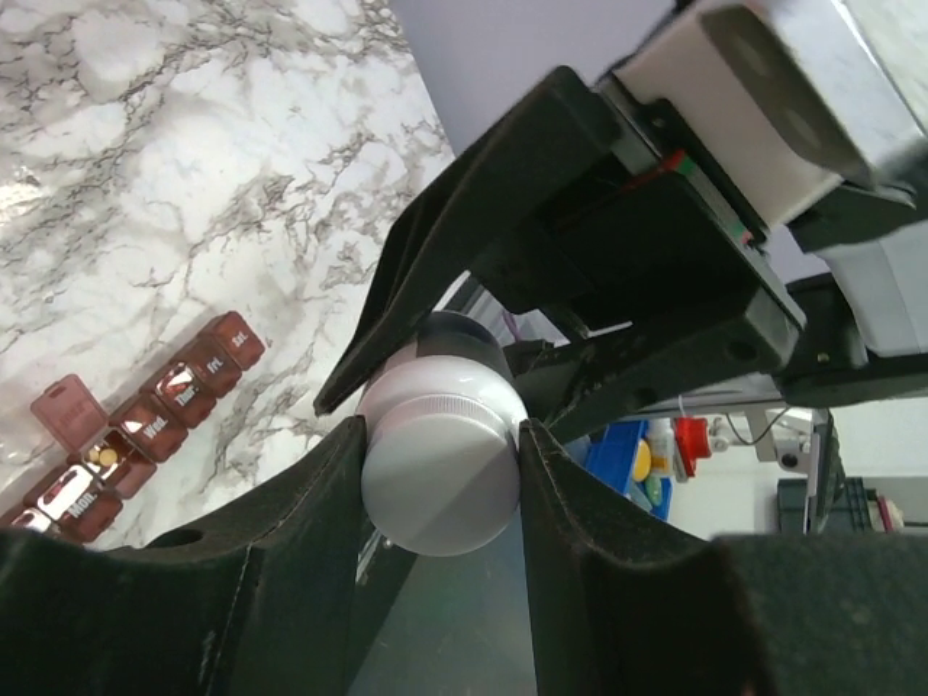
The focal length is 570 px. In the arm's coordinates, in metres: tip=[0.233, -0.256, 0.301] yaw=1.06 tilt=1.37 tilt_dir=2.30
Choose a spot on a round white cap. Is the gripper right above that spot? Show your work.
Round white cap: pixel (440, 457)
Going straight down, the gripper lands at: (443, 426)
Gap right in the picture ≈ -0.010 m
Gap up in the picture ≈ -0.010 m
Picture right, in the arm's axes = (cos(yaw), sin(yaw)) = (cos(1.06), sin(1.06)) = (0.489, 0.872)
Picture up, in the arm's axes = (-sin(yaw), cos(yaw)) = (-0.872, 0.489)
Move = gap right · picture right + gap up · picture up = -0.010 · (0.489, 0.872) + (-0.010) · (-0.872, 0.489) = (0.004, -0.014) m
New position = tip + move = (0.233, -0.256) + (0.004, -0.014) = (0.237, -0.270) m
Distance to move = √(0.004² + (-0.014)²) = 0.015 m
Lined up (within 0.02 m)? 0.015 < 0.02, so yes
